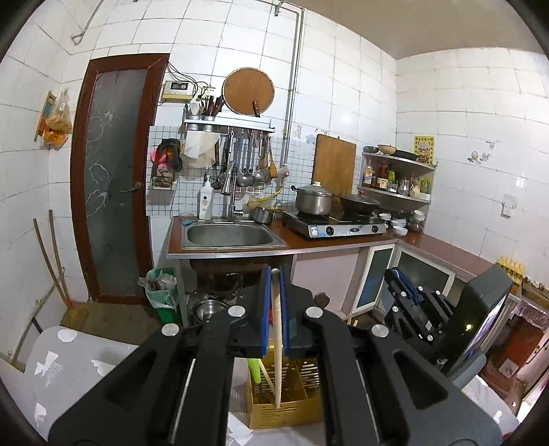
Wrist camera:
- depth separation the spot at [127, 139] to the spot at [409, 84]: 0.6 m
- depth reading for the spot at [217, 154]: 1.3 m
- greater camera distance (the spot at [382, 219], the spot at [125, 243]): The spot at [382, 219]
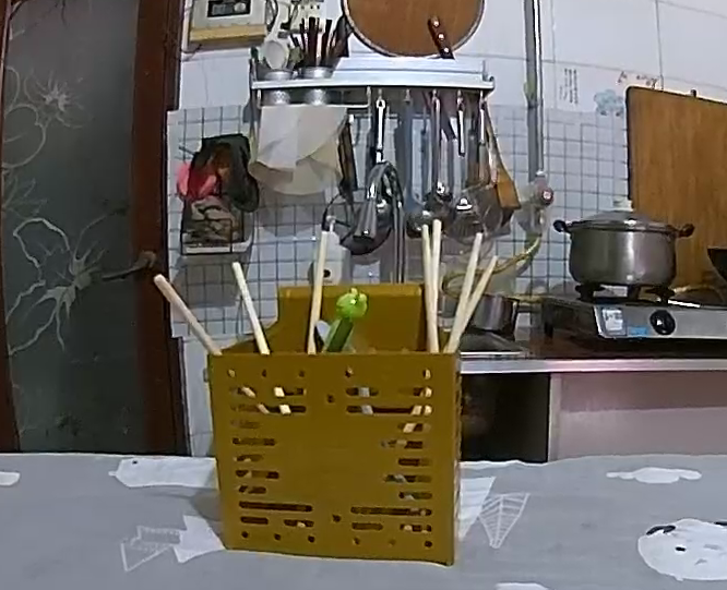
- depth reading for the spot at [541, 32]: 1.7 m
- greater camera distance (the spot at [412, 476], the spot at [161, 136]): The spot at [161, 136]
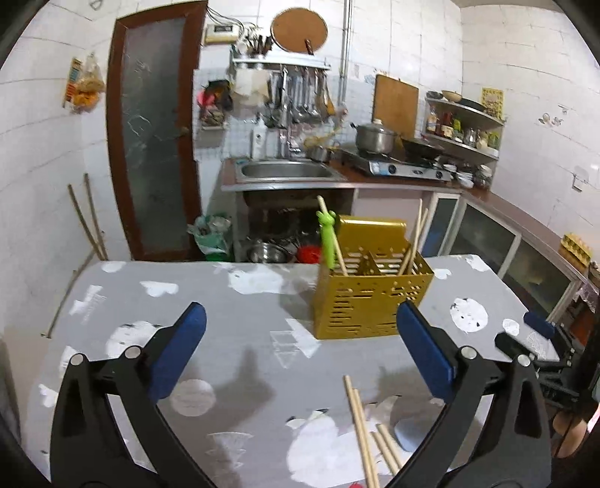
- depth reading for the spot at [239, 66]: 1.0 m
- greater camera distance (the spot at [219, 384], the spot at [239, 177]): The spot at [239, 177]
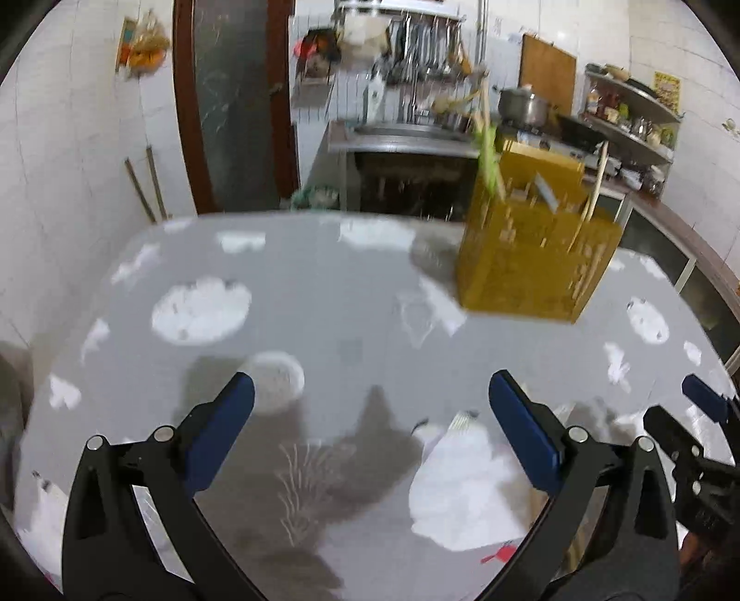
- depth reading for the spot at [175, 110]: 1.0 m
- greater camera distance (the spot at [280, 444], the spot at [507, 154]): The spot at [507, 154]
